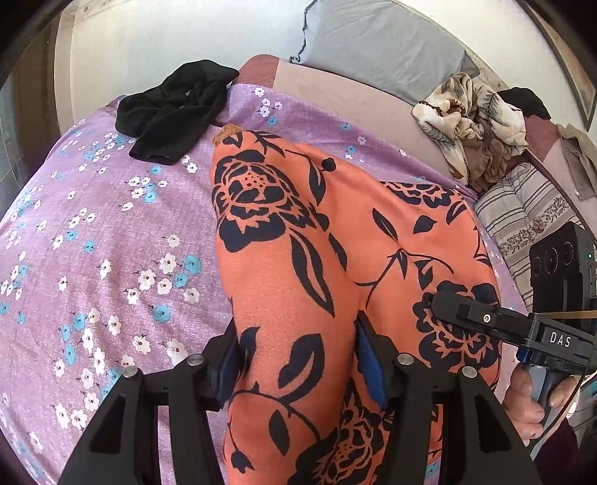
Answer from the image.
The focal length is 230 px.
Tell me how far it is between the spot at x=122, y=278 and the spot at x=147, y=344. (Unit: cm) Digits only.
8.7
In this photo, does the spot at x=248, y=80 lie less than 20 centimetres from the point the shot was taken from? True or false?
False
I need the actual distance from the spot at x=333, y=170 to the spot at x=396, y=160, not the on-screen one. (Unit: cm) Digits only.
45.8
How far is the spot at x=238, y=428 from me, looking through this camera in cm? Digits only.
7.4
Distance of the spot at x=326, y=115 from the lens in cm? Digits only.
44.9
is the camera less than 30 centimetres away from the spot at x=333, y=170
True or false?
True
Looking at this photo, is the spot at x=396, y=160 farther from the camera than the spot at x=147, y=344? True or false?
True
